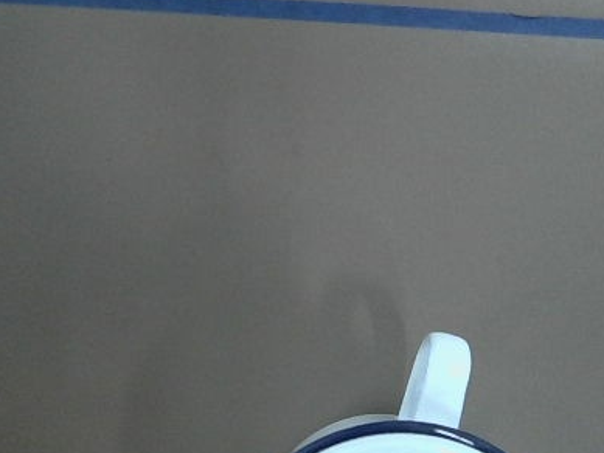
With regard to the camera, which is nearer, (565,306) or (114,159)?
(565,306)

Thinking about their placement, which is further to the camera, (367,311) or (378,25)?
(378,25)

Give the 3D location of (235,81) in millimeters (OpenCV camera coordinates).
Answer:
(-29, -65, 328)

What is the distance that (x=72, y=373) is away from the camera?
311 millimetres

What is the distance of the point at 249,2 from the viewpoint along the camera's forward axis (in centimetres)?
33.5

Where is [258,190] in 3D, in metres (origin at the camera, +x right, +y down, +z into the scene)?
(-0.019, -0.016, 0.320)

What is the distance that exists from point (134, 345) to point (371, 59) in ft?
0.534

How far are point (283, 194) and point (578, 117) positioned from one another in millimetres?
137

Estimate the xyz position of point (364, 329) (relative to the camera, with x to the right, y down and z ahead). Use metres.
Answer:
(0.027, 0.044, 0.308)

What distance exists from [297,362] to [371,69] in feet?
0.442

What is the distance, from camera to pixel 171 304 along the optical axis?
313 mm

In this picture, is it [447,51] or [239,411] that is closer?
[239,411]

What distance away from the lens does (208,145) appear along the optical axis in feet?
1.063

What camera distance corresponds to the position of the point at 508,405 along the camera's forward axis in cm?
29.9

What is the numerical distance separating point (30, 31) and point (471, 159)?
205 millimetres

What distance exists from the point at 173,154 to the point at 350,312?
0.104 m

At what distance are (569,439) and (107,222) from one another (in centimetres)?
21.9

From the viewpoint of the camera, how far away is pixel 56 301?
0.316 metres

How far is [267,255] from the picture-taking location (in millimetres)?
315

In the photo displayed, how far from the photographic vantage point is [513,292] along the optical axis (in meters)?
0.307

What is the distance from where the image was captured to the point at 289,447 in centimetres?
30.0
